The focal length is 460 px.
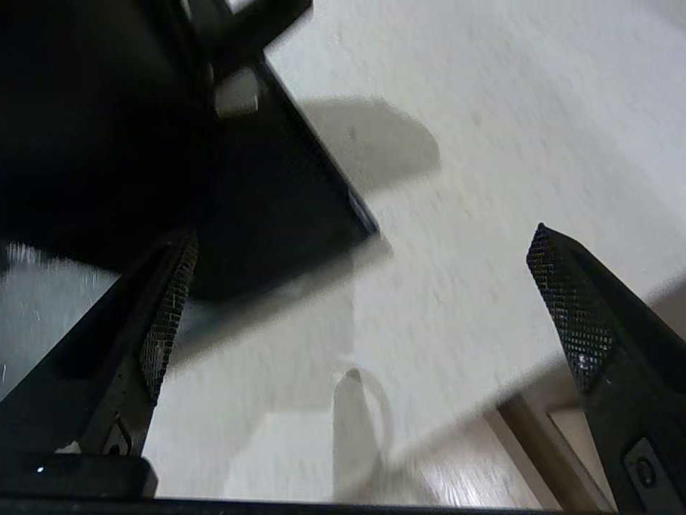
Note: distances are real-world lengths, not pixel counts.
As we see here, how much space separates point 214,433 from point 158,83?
6.08 inches

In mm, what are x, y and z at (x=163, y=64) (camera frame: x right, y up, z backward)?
(-74, 80, -188)

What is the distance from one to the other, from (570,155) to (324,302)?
17.7cm

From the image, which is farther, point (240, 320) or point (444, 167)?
point (444, 167)

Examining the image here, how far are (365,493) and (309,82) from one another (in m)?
0.231

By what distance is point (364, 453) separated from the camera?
0.210 m

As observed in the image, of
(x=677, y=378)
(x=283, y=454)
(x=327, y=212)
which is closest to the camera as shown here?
(x=677, y=378)

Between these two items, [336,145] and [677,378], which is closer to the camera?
[677,378]

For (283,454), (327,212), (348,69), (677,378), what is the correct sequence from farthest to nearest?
(348,69) > (327,212) > (283,454) > (677,378)

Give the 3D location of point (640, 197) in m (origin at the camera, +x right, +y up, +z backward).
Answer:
(0.176, 0.036, -0.276)

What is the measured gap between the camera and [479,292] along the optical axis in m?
0.244

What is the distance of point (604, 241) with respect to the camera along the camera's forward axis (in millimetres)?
262

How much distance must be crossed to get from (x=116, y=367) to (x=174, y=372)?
0.151 metres

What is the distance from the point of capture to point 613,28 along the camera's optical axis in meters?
0.328

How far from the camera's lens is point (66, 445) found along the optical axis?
61 millimetres

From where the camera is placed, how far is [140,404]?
8.2 cm

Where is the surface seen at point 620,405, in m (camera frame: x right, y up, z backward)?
(0.048, -0.026, -0.081)

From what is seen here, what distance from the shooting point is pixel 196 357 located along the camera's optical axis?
0.217 m

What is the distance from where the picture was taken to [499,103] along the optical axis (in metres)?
0.294

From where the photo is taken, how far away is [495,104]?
0.293 m

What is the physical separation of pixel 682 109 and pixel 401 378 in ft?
0.851

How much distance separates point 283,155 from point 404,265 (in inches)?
3.52

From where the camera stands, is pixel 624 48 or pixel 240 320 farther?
pixel 624 48
